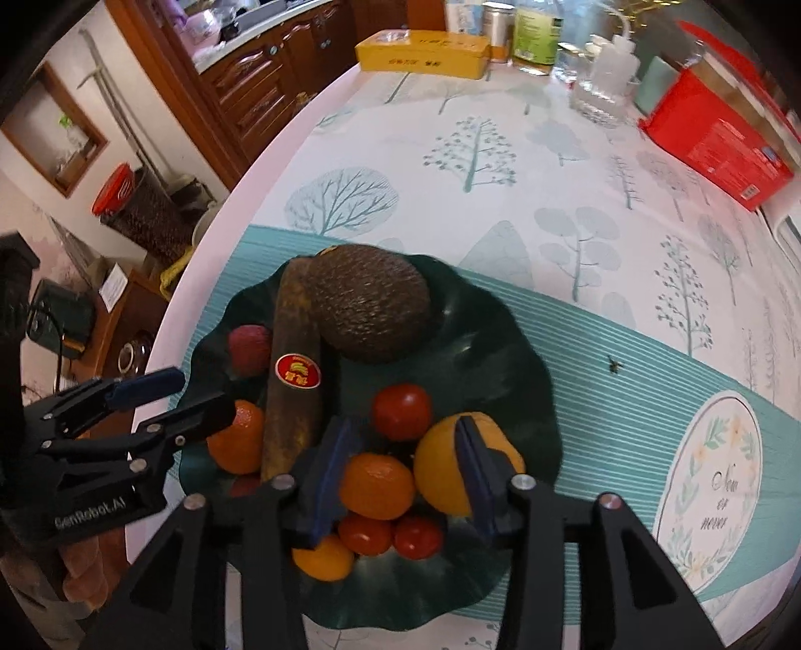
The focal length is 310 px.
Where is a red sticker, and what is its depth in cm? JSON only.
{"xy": [296, 371], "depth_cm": 15.7}
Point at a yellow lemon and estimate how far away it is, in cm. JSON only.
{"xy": [438, 477], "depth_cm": 12.7}
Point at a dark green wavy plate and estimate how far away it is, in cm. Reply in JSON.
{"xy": [476, 362], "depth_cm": 17.5}
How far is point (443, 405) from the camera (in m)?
0.175
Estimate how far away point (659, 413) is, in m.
0.164
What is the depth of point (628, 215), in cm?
21.2
